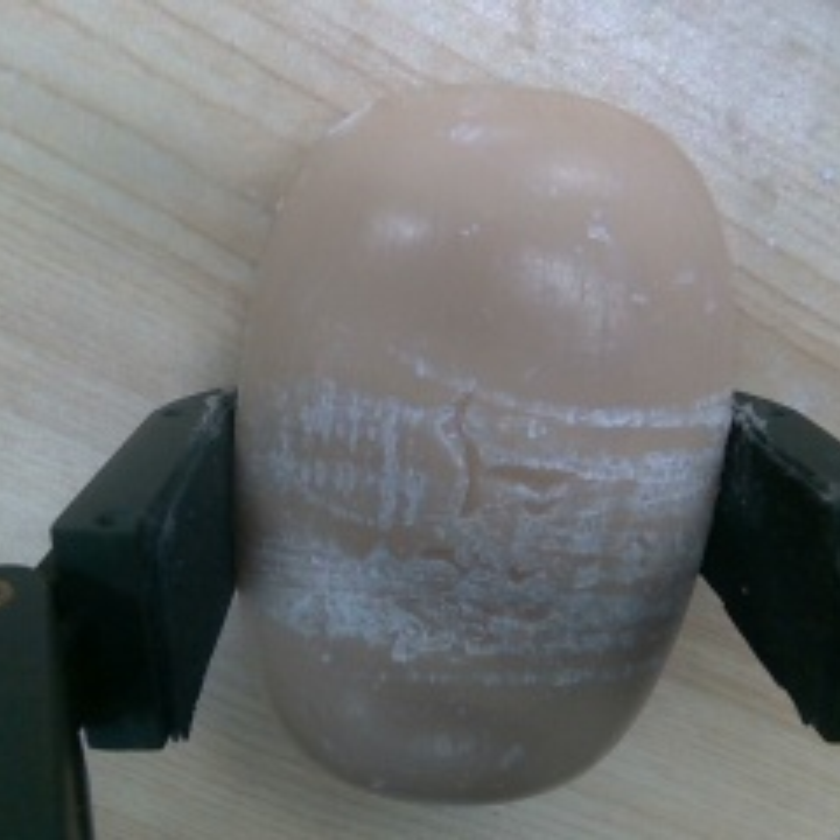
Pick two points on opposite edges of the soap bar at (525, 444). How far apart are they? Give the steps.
Physical size ≈ 5.1 cm
Edge pixels: (239, 444), (722, 444)
Apparent size = 722 − 239 = 483 px
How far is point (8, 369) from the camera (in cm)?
10.5
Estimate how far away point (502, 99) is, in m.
0.07
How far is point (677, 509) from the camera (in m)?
0.08
